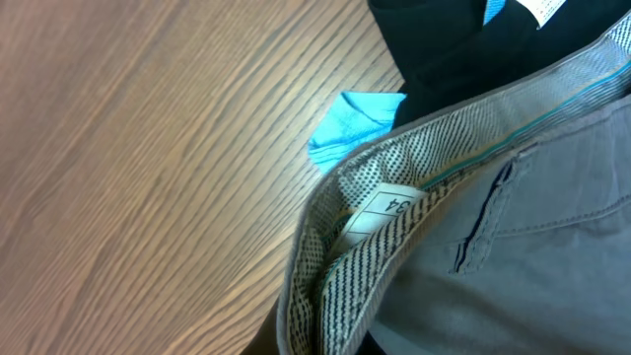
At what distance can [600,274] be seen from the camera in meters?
0.21

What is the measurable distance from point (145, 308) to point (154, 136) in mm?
172

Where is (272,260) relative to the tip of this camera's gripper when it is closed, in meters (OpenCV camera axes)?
(-0.034, 0.038, 0.181)

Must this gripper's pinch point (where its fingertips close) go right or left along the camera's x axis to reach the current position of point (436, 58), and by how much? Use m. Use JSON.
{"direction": "right", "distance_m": 0.086}

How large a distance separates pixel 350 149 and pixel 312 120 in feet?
0.13

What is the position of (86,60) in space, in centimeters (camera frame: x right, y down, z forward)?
(-21.7, -11.1, 30.4)

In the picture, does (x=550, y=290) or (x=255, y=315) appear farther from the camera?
(x=255, y=315)

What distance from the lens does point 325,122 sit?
9.76 inches

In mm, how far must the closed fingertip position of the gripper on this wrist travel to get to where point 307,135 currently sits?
173

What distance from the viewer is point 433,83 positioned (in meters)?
0.22

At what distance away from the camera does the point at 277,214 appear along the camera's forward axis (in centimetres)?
26.9

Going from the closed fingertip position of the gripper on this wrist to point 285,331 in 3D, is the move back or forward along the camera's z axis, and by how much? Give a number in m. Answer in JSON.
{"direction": "back", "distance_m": 0.034}

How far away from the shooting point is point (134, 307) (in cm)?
32.1

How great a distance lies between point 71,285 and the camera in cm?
34.1

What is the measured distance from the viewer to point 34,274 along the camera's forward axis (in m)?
0.35

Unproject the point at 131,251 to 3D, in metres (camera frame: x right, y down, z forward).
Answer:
(-0.179, 0.075, 0.315)

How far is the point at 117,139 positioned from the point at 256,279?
0.19 m

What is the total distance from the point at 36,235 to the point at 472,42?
0.46 metres

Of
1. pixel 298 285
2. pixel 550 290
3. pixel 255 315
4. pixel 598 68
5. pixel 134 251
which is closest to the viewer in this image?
pixel 298 285

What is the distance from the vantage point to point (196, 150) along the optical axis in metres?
0.28

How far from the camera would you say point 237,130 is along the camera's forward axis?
27.0 cm

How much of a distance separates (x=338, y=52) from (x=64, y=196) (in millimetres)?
314

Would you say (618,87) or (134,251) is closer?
(618,87)

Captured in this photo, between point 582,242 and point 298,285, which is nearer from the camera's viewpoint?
point 298,285

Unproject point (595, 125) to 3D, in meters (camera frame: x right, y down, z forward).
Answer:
(0.175, -0.031, 0.196)

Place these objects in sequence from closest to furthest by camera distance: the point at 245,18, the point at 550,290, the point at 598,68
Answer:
the point at 598,68 < the point at 550,290 < the point at 245,18

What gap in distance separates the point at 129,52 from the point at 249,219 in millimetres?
189
